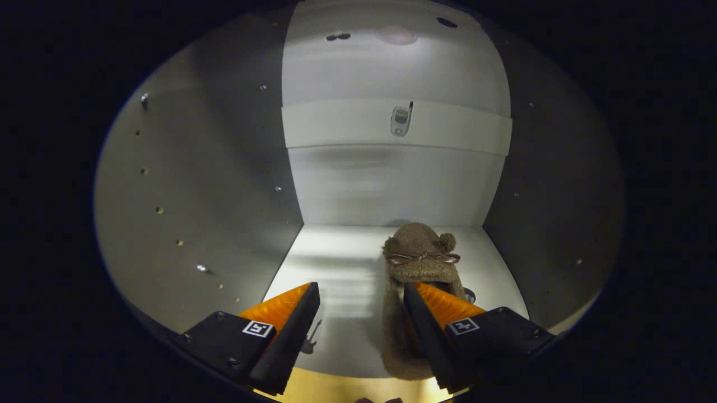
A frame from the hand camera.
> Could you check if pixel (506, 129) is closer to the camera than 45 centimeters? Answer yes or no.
yes
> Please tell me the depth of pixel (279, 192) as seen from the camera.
about 24.5 centimeters
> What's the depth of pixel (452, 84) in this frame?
about 17.1 centimeters
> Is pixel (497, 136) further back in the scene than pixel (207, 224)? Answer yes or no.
yes
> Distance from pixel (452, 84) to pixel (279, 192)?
about 30.5 centimeters
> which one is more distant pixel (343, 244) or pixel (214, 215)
pixel (343, 244)
